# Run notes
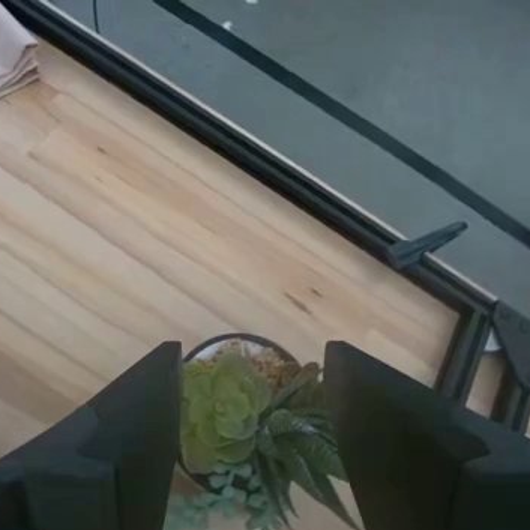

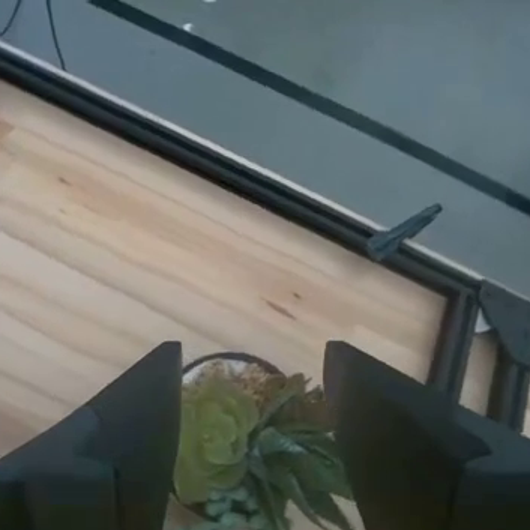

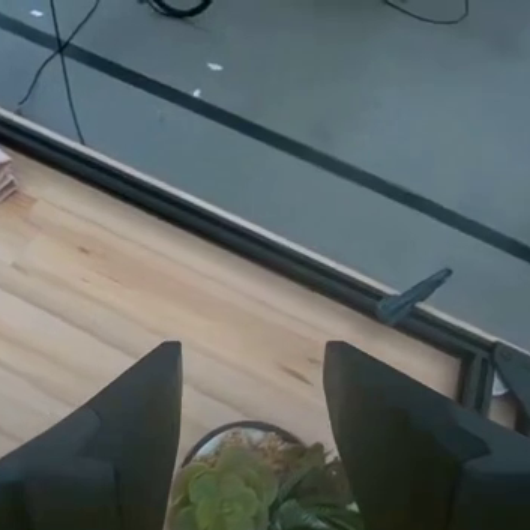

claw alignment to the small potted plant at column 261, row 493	17mm to the right, 166mm down.
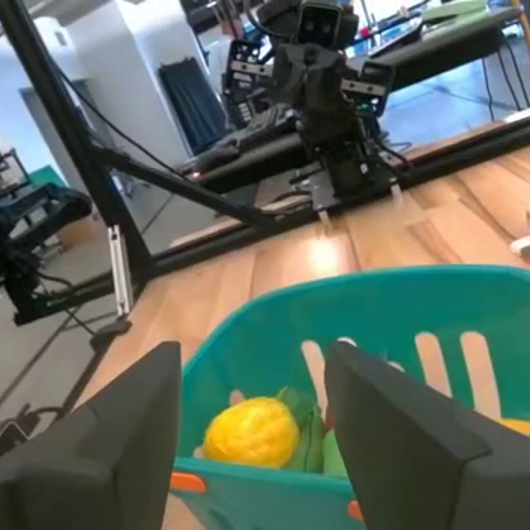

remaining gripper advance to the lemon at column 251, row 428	135mm.
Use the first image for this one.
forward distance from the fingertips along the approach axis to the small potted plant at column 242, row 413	143mm.
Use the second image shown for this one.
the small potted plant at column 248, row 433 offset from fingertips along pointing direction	137mm.
